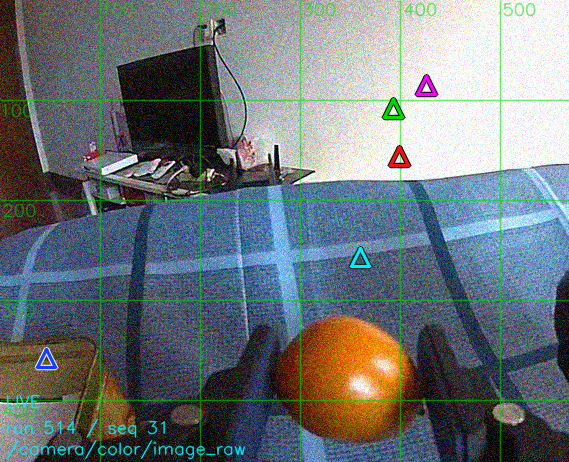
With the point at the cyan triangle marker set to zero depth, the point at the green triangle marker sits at 102 cm.
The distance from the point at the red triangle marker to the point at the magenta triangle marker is 27 cm.
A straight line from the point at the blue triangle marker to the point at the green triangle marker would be 129 cm long.
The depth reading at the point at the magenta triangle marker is 118 cm.
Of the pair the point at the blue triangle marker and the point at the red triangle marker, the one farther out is the point at the red triangle marker.
